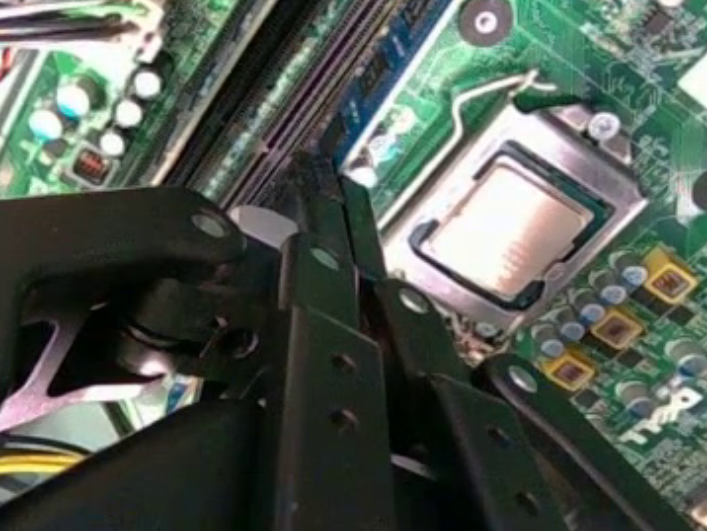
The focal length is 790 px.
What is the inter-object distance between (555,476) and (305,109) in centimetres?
10.5

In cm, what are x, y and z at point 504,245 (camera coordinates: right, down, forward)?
(3.8, -0.5, 20.5)

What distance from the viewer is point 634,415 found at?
9.64 inches

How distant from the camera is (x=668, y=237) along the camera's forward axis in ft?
0.695

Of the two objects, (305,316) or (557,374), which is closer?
(305,316)

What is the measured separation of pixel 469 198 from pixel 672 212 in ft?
0.175

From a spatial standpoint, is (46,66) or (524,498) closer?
(524,498)

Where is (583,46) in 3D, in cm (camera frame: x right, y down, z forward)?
(5.2, -5.0, 18.3)

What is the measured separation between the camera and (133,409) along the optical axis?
0.741 feet

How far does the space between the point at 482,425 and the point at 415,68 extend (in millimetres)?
100

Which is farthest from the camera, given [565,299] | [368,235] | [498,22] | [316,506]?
[565,299]

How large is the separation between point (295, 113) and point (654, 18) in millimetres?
82

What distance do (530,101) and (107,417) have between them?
150 mm

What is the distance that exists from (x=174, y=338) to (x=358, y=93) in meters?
0.093

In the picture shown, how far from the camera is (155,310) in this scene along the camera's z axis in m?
0.109

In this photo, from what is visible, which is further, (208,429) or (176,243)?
(176,243)

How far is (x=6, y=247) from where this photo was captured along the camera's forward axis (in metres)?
0.088

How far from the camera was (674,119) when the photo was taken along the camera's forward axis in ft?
0.637

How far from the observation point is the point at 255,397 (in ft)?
0.321

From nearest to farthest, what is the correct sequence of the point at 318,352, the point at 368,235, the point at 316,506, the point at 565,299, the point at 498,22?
the point at 316,506 → the point at 318,352 → the point at 368,235 → the point at 498,22 → the point at 565,299

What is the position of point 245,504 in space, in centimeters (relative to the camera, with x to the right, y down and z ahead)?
(-1.1, 2.4, 7.8)

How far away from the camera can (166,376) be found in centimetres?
11.4

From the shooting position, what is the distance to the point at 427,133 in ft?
0.634
